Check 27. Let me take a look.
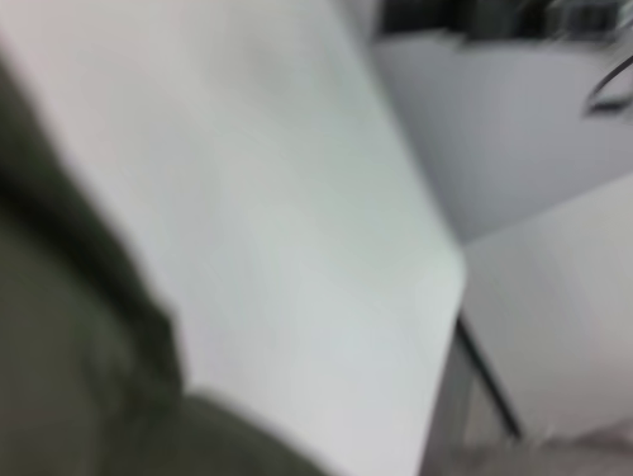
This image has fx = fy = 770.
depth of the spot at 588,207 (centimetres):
200
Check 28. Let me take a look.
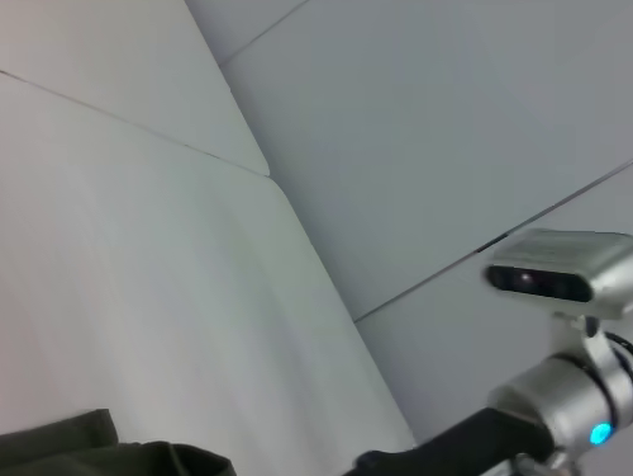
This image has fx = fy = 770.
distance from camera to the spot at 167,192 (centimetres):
65
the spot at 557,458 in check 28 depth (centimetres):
43
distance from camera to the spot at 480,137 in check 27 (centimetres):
74
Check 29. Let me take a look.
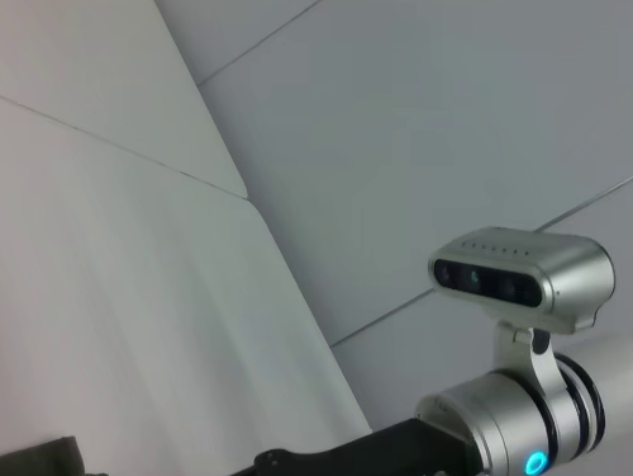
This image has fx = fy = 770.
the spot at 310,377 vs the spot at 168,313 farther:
spot at 310,377
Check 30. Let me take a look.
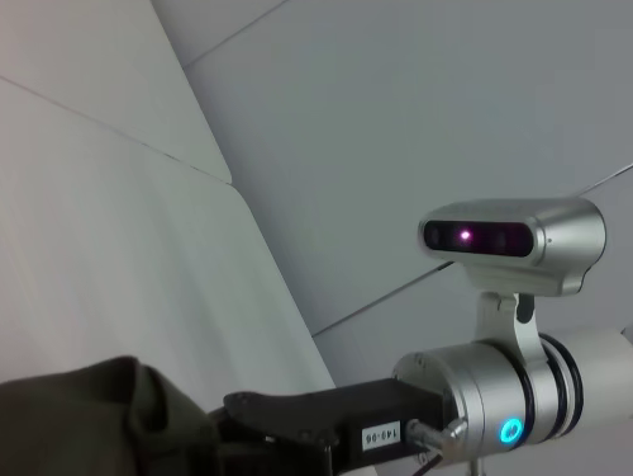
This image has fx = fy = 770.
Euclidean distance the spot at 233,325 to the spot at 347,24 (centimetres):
43
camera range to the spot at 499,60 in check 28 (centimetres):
89
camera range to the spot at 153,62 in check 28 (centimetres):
79
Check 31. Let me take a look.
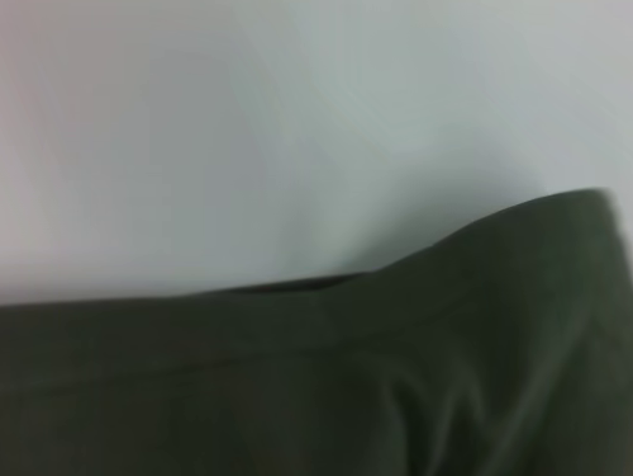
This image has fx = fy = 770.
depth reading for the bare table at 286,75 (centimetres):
25
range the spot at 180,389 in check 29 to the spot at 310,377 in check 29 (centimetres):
27
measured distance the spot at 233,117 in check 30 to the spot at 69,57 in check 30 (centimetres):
33
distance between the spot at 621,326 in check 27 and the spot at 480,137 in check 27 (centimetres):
155
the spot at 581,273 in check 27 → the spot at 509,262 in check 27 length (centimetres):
18
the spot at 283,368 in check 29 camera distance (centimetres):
72
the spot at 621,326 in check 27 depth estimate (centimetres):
210
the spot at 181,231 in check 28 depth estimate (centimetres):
63
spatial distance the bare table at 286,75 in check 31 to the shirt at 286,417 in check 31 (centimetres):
11
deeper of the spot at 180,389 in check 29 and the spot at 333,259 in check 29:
spot at 333,259 in check 29
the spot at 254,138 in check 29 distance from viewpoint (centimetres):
98
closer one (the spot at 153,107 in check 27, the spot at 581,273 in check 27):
spot at 153,107 in check 27
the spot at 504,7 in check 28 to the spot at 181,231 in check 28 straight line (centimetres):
49
